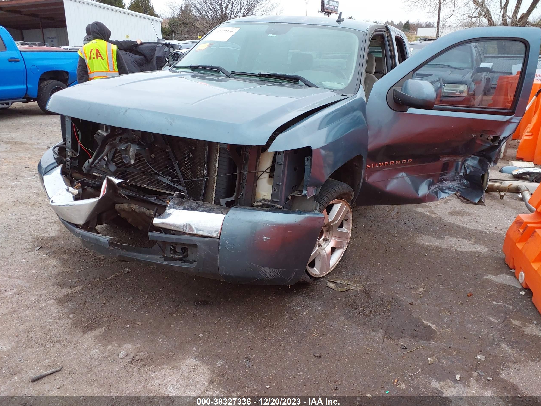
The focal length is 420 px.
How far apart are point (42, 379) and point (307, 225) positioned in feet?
5.46

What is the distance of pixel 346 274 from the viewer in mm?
3467

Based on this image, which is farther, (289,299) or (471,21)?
(471,21)

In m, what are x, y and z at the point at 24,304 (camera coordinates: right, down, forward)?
(-1.66, 0.69, 2.83)

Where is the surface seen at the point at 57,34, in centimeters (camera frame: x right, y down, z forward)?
(-1240, -984, 2443)

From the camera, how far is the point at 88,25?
5981mm

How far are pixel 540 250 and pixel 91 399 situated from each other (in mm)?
3184

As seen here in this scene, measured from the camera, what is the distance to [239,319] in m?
2.79

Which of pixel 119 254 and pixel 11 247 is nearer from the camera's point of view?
pixel 119 254

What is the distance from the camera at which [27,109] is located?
11132mm

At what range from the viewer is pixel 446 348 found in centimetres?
263

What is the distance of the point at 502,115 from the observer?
3.67m

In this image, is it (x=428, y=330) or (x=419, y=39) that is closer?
(x=428, y=330)

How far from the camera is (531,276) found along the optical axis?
318 centimetres

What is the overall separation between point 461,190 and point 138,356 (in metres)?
3.38

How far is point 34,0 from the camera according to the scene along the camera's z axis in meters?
18.3

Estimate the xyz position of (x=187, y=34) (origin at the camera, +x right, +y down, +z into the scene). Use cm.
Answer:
(-583, -1192, 2957)

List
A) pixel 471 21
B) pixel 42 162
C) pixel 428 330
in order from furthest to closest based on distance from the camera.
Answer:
pixel 471 21 > pixel 42 162 > pixel 428 330

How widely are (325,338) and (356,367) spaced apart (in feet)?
0.97

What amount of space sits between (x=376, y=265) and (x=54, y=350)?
2522mm

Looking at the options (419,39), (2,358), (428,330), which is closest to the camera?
(2,358)

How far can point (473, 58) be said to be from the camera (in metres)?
3.61

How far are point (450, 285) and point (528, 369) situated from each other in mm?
984
